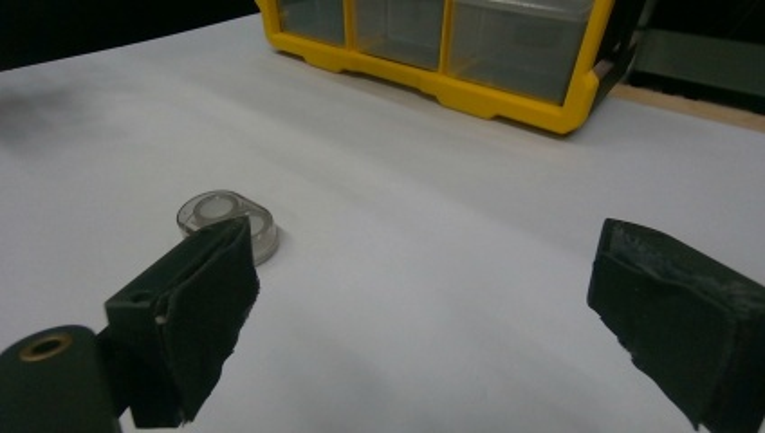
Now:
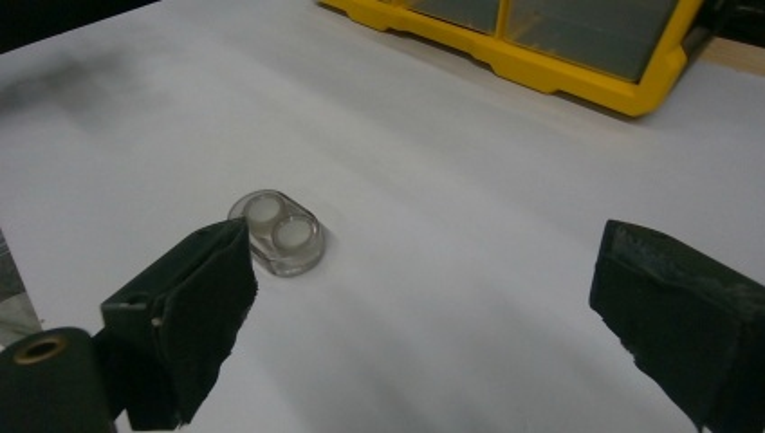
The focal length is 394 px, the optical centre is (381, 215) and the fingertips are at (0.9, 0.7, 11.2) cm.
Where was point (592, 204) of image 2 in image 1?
[538, 206]
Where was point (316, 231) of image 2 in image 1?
[271, 227]
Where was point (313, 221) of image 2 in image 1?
[267, 216]
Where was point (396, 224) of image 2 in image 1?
[351, 222]
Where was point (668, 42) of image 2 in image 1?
[581, 67]
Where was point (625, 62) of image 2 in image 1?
[550, 91]
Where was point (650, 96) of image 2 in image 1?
[574, 114]
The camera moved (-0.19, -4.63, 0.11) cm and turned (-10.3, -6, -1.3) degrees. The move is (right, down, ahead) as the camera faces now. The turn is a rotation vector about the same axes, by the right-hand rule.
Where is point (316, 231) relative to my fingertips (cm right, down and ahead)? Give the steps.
Same point in image 1: (271, 227)
Lens distortion: small
Corrected for the turn = (271, 227) rotated by (10.3, 6, 1.3) degrees = (314, 154)
Shift in y = 154 − 231 = -77 px
Pixels from centre = 154 − 215 = -61 px
Depth = (focal length × move down − pixels from centre × move ahead) ÷ shift = (394 × (-4.63) − (-61) × 0.11) ÷ (-77) = (-1824.22 − (-6.71)) ÷ (-77) = -1817.51 ÷ (-77) = 23.6 cm
Right of the camera = (x − centre x) × depth ÷ focal length = (316 − 381) × 23.6 ÷ 394 = -3.9 cm
Down from the camera = (y − centre y) × depth ÷ focal length = (231 − 215) × 23.6 ÷ 394 = 1.0 cm
From the fingertips = (right, down, depth) − fingertips = (-3.9, 1.0, 23.6) − (0.9, 0.7, 11.2) = (-4.8, 0.3, 12.4) cm
Between the fingers? no
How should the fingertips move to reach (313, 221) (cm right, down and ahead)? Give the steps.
Same point in image 1: (267, 216)
Lens distortion: small
Corrected for the turn = (267, 216) rotated by (10.3, 6, 1.3) degrees = (310, 143)
Shift in y = 143 − 221 = -78 px
Pixels from centre = 143 − 215 = -72 px
Depth = (focal length × move down − pixels from centre × move ahead) ÷ shift = (394 × (-4.63) − (-72) × 0.11) ÷ (-78) = (-1824.22 − (-7.92)) ÷ (-78) = -1816.3 ÷ (-78) = 23.3 cm
Right of the camera = (x − centre x) × depth ÷ focal length = (313 − 381) × 23.3 ÷ 394 = -4.0 cm
Down from the camera = (y − centre y) × depth ÷ focal length = (221 − 215) × 23.3 ÷ 394 = 0.4 cm
From the fingertips = (right, down, depth) − fingertips = (-4.0, 0.4, 23.3) − (0.9, 0.7, 11.2) = (-4.9, -0.3, 12.1) cm
Between the fingers? no
